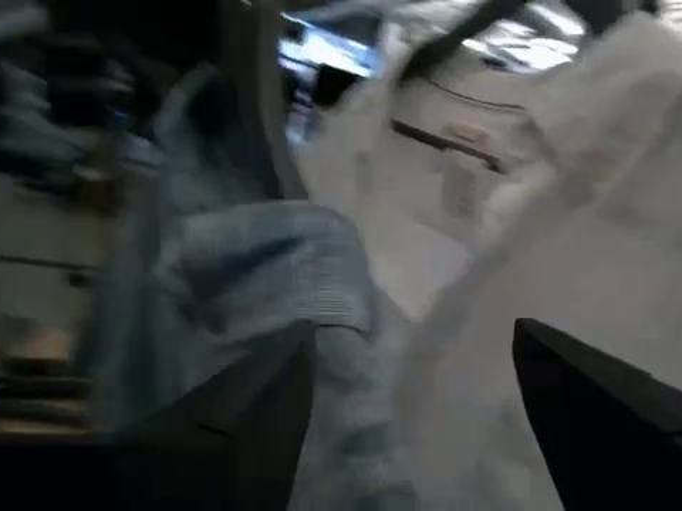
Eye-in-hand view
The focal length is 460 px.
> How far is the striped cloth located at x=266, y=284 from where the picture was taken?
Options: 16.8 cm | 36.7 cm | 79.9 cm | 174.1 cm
16.8 cm
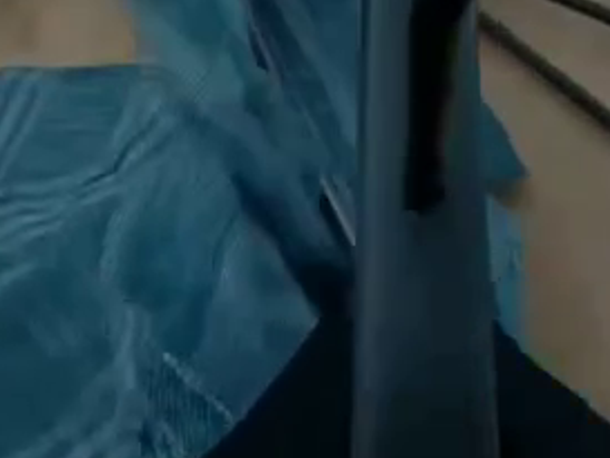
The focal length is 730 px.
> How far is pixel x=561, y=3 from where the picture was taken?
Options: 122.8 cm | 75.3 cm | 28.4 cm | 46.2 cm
46.2 cm
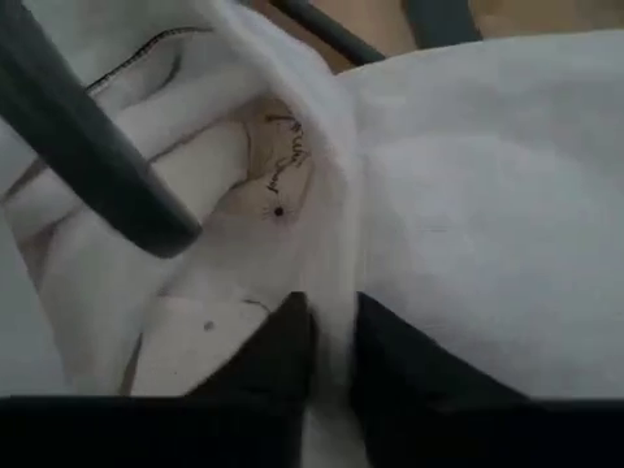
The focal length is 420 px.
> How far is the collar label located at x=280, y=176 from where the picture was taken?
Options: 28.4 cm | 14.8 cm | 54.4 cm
14.8 cm
